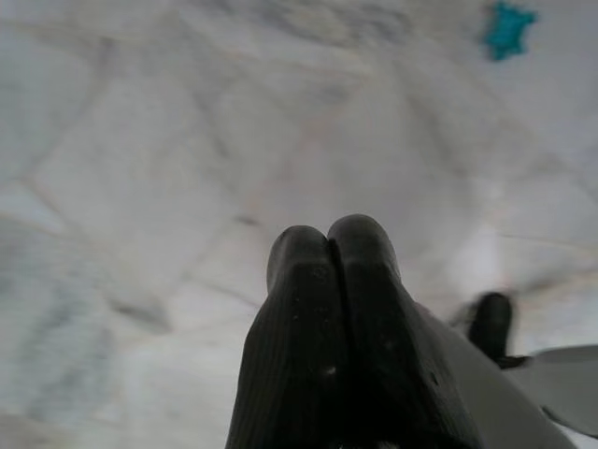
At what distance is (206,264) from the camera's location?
645 millimetres

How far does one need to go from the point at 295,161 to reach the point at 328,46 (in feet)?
0.658

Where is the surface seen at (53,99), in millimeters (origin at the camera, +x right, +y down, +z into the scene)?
(-535, -269, 808)

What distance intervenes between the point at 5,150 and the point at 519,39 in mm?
1017

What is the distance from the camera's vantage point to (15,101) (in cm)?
83.0

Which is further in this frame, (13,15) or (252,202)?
(13,15)

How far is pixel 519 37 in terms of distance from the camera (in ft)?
2.033

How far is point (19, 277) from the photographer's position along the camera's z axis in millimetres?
671

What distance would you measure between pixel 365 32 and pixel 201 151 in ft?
1.119

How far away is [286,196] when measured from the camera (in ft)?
2.103

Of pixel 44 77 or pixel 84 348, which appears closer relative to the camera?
pixel 84 348

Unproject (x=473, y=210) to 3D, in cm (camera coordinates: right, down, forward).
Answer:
(28.8, -2.4, 63.7)

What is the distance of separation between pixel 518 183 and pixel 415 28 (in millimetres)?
314

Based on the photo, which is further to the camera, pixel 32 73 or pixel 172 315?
pixel 32 73

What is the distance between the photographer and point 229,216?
642 millimetres

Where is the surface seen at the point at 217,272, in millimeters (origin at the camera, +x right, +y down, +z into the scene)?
(-145, 82, 645)

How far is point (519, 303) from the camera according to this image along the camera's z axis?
25.33 inches

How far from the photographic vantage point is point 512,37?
0.617 m

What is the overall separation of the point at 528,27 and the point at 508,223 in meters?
0.329

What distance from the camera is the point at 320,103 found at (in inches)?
24.99

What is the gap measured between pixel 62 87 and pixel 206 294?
0.566 metres
